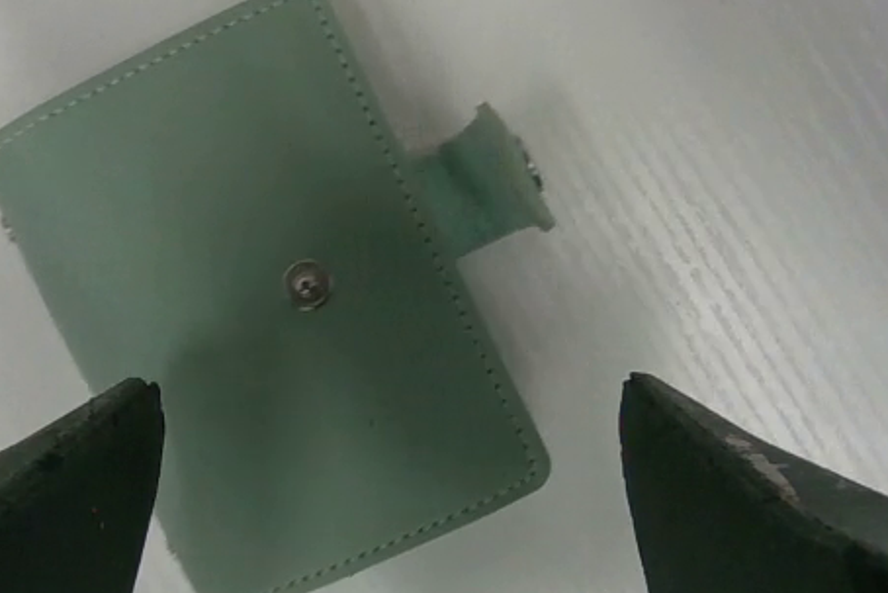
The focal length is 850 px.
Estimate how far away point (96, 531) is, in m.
0.117
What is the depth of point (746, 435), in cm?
11.3
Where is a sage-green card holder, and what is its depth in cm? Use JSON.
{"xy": [237, 235], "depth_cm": 15.7}
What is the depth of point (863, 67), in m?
0.155
